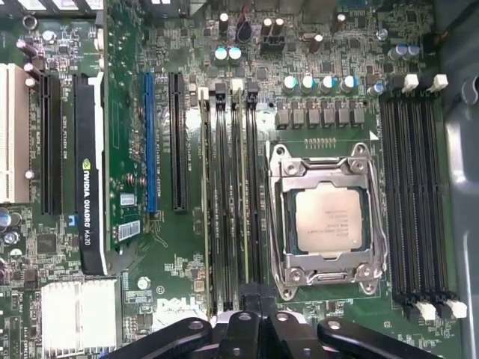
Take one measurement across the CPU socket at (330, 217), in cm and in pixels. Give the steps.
Physical span ~ 7.5 cm
Endpoints: (268, 221), (379, 214)
Span in pixels = sqrt((379 - 268)**2 + (221 - 214)**2) = 111 px
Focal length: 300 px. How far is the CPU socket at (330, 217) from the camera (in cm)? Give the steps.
Depth = focal length * physical span / span in pixels = 300 * 7.5 / 111 = 20.3 cm
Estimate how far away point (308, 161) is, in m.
0.196
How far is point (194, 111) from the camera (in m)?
0.198
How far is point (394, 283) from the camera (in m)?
0.197
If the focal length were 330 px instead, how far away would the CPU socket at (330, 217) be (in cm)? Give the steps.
Depth = focal length * physical span / span in pixels = 330 * 7.5 / 111 = 22.3 cm
